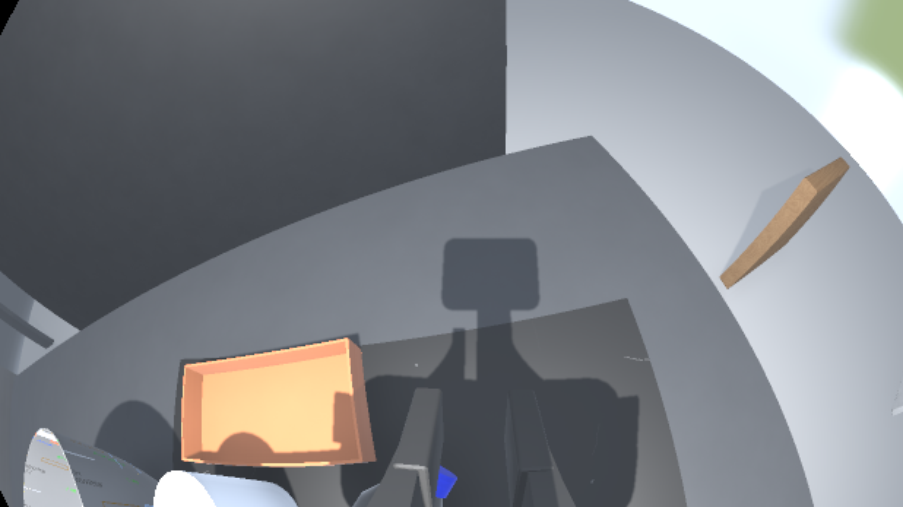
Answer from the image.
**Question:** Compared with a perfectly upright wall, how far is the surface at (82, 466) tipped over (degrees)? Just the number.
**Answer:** 1

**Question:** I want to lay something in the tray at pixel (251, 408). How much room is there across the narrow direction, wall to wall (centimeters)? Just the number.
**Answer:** 8

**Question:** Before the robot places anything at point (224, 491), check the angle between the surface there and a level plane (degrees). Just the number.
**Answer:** 89

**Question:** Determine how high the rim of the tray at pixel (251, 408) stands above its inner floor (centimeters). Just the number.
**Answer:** 2

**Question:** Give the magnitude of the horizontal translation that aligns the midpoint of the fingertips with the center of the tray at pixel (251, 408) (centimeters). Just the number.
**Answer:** 15

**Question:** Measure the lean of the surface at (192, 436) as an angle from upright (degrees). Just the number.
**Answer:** 0

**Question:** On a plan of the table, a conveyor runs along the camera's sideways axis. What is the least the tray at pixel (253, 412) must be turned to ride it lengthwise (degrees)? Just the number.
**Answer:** 11

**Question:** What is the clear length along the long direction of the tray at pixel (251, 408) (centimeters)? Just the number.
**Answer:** 15

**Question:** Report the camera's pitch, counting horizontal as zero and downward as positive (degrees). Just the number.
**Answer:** 55

